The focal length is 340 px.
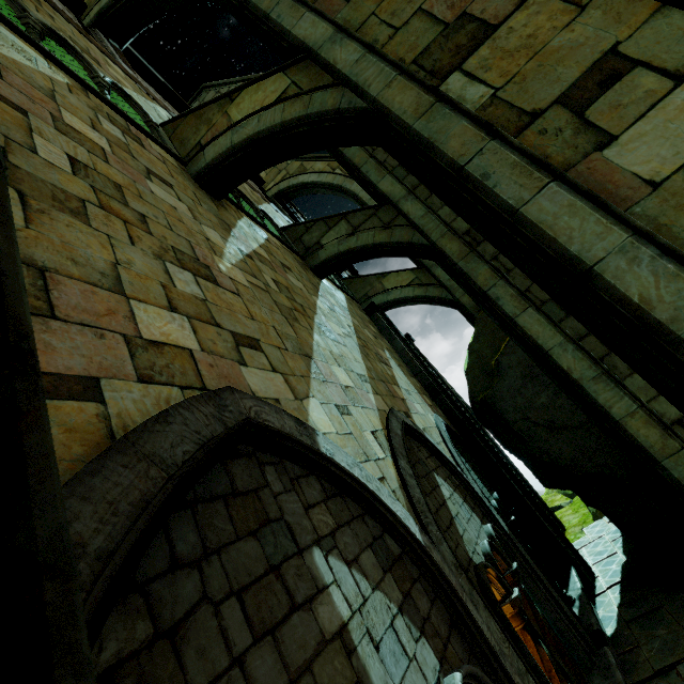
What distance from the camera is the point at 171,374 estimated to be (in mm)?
2283

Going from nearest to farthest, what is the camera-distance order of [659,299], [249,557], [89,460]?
[89,460], [249,557], [659,299]

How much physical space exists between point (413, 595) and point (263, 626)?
1708 millimetres

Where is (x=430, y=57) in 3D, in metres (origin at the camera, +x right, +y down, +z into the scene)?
(1.17, -3.77, 4.52)

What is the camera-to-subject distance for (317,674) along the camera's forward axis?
1.72m

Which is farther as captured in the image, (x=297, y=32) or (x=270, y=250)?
(x=270, y=250)

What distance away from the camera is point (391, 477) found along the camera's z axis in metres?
4.12

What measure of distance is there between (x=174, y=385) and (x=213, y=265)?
236cm

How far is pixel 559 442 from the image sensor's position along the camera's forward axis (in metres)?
8.30

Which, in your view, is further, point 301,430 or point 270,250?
point 270,250

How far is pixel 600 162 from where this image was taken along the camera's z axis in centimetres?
338

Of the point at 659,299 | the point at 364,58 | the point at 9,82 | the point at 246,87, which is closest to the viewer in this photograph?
the point at 659,299

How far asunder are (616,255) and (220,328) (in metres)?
3.69

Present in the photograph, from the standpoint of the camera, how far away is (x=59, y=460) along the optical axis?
140 centimetres

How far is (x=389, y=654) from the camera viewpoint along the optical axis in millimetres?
2201

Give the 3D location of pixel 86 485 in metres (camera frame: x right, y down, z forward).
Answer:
(-1.01, 0.57, 1.36)

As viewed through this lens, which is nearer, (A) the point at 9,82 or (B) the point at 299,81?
(A) the point at 9,82

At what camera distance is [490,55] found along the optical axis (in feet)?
13.6

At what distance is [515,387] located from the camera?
9.36 meters

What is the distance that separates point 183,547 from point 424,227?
848cm

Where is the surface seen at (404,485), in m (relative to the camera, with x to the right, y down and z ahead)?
(0.76, 1.75, 4.17)

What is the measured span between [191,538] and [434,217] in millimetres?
8571

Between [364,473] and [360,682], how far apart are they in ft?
5.37
